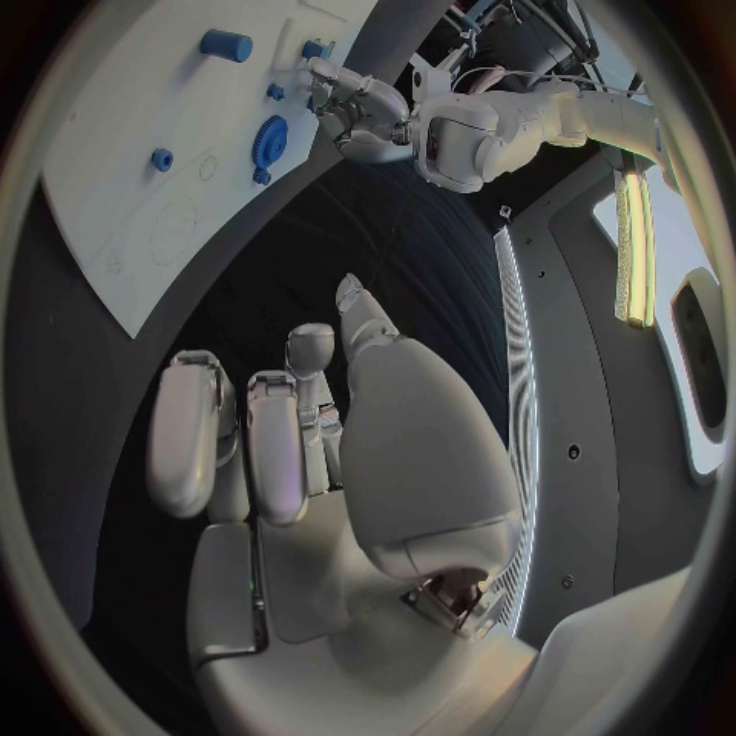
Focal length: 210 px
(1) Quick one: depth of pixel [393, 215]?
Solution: It's about 1.17 metres away.
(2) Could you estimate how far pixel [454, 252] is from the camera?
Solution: Pixel [454, 252] sits about 1.50 metres away.
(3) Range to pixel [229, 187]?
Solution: Pixel [229, 187] sits about 0.18 metres away.
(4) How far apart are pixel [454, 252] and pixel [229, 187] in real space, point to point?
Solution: approx 1.71 metres
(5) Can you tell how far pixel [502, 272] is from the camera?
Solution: 2.06 metres.
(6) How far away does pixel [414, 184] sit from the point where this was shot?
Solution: I'd estimate 1.50 metres.
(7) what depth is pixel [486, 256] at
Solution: About 1.98 metres.
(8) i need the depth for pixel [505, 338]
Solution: Depth: 1.64 metres.
